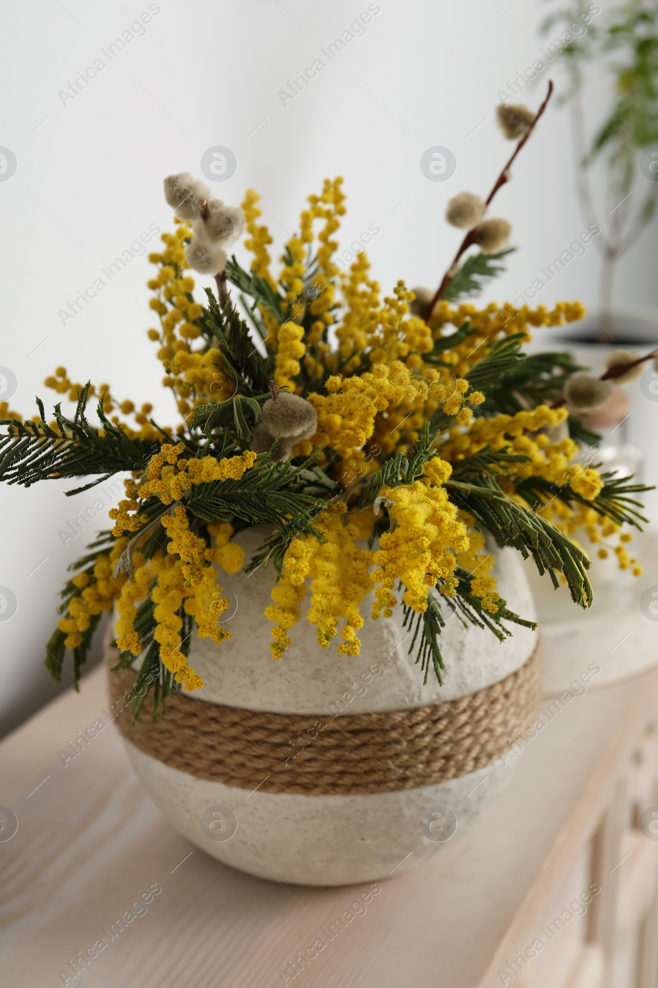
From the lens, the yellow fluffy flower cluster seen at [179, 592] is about 43.8 cm away.
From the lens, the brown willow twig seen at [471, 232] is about 51.2 cm away.
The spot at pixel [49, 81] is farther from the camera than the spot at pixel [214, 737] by 10.7 cm.
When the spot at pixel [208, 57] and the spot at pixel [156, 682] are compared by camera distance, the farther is the spot at pixel [208, 57].
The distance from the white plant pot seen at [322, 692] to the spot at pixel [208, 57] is 39.8 cm.
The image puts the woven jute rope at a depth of 45.7 cm.
